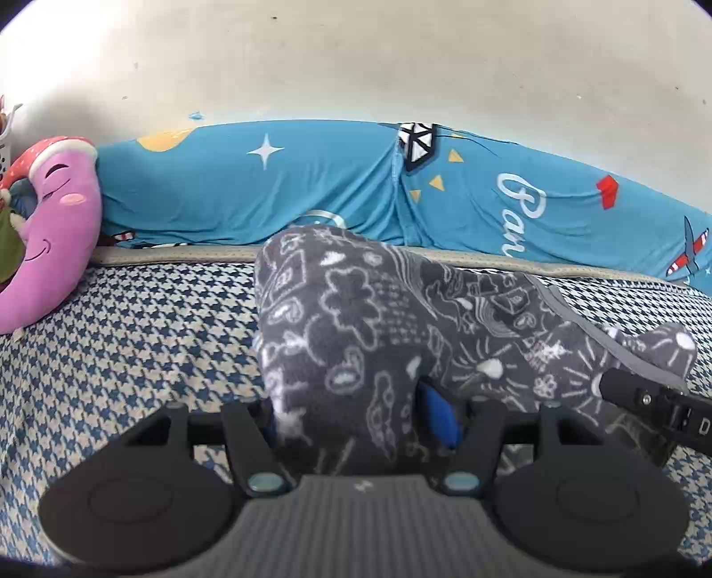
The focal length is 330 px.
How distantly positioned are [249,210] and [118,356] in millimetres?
263

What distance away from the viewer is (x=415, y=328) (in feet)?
0.460

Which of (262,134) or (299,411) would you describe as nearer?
(299,411)

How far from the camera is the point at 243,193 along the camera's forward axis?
1.385 ft

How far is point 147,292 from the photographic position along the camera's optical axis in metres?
0.354

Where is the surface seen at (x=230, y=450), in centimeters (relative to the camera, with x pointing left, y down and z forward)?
(3.1, 3.4, 6.9)

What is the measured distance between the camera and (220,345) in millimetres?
305

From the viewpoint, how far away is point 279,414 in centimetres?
10.2

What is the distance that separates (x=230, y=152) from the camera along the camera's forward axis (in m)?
0.403

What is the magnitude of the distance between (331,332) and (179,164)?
44.1 cm

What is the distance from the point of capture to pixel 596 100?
1.316 ft

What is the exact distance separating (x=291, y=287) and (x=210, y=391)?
0.611 feet

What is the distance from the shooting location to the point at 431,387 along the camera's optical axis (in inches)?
4.66

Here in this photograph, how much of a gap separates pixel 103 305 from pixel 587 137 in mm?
814

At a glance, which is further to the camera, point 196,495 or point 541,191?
point 541,191

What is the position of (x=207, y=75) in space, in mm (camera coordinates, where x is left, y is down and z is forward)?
(256, -378, 401)

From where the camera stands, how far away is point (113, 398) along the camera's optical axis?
23.9 centimetres

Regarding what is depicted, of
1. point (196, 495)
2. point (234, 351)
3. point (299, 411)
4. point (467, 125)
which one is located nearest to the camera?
point (196, 495)

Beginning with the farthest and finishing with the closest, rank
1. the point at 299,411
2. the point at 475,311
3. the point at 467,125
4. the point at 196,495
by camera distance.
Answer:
the point at 467,125
the point at 475,311
the point at 299,411
the point at 196,495

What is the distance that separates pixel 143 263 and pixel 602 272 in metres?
0.719

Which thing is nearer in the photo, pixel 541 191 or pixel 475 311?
pixel 475 311

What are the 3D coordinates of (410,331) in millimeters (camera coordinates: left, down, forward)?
(-20, 11, 137)

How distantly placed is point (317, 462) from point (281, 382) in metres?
0.030
